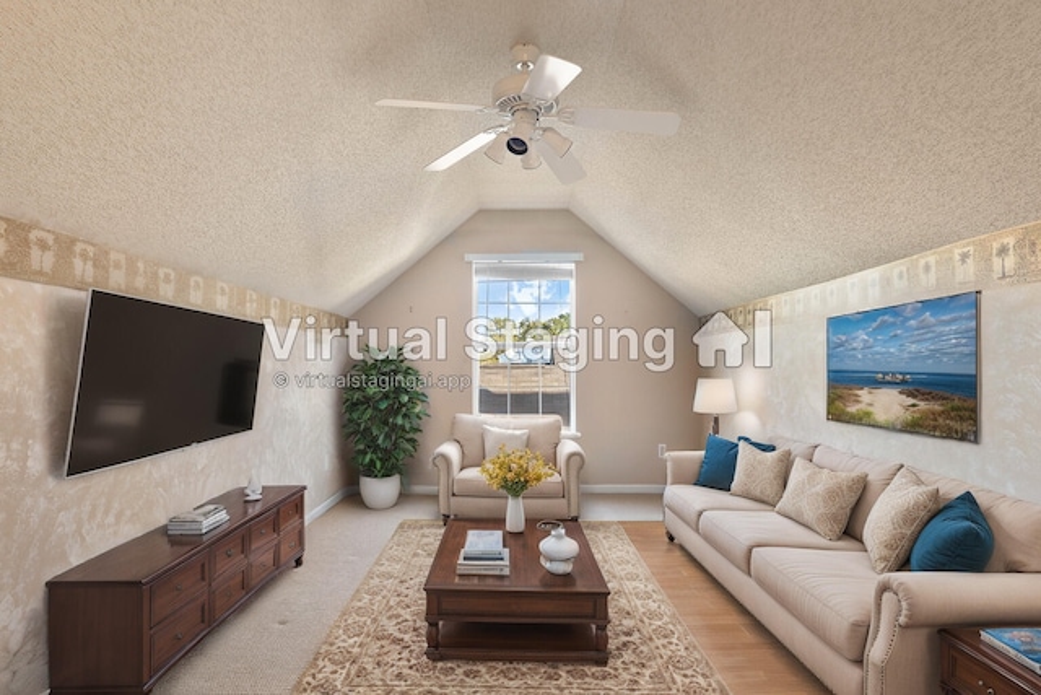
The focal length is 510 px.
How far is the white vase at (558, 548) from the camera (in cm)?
259.2
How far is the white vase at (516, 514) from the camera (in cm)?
321.9
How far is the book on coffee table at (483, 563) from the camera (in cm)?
260.4
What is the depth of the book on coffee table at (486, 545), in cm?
274.7
